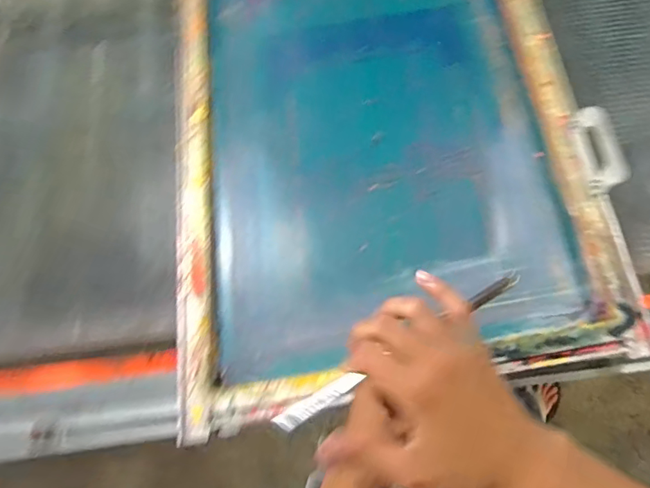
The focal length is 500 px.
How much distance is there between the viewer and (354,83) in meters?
0.796

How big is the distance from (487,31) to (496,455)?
2.255 feet

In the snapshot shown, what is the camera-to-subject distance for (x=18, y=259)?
858 mm

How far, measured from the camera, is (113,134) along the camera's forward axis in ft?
2.852

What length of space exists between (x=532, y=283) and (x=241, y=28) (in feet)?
2.071

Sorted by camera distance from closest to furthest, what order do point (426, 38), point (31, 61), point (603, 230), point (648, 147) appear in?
point (603, 230) < point (648, 147) < point (426, 38) < point (31, 61)

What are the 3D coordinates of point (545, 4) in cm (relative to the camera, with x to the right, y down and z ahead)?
(37.5, -40.8, 77.4)

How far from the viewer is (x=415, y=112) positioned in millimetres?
765

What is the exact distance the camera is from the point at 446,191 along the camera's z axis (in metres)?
0.720

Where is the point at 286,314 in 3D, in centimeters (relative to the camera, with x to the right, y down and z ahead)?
(-4.8, 9.3, 71.7)

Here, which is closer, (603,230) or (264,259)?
(603,230)

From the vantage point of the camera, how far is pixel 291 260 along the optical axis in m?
0.733

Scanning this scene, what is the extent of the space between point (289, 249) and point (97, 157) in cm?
37.5

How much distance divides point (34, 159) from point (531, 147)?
81.7 cm

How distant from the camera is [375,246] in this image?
0.726 meters

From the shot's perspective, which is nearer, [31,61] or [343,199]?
[343,199]

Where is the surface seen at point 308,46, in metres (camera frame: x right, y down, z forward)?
(-0.026, -0.334, 0.832)

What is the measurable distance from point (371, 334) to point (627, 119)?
0.627 m

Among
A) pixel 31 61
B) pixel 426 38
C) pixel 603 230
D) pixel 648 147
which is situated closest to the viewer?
pixel 603 230

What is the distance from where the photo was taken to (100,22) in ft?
2.993

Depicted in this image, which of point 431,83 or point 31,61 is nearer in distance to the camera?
point 431,83

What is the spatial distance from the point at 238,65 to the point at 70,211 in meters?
0.353

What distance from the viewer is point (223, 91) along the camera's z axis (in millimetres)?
810
